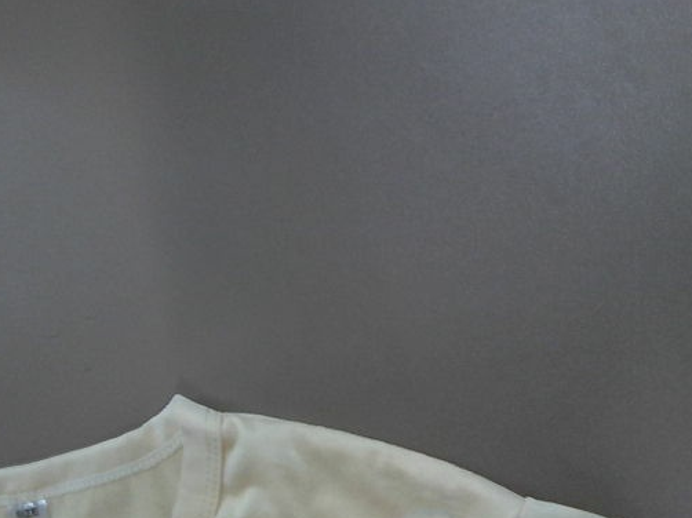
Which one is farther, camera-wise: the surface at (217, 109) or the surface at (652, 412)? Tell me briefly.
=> The surface at (217, 109), I'd say.
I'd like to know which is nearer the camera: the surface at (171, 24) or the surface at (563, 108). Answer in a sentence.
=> Pretty sure it's the surface at (563, 108).
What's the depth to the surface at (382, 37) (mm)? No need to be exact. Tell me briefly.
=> Depth: 250 mm.
